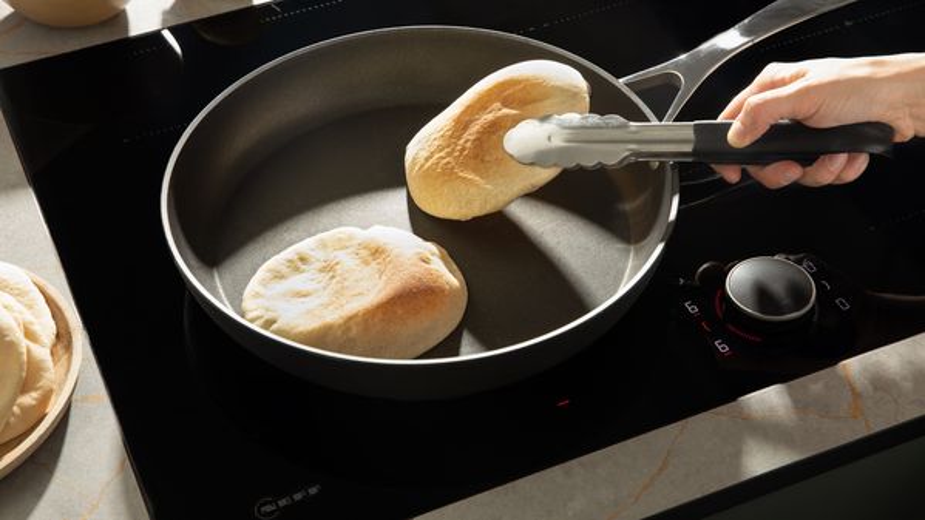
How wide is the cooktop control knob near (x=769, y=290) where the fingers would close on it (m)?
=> 0.053
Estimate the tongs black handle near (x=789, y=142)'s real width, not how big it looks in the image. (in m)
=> 0.022
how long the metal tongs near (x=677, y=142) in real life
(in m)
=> 0.221
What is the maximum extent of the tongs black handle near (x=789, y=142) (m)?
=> 0.115
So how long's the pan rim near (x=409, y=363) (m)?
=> 0.295
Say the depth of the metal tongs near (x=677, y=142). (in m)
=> 0.921
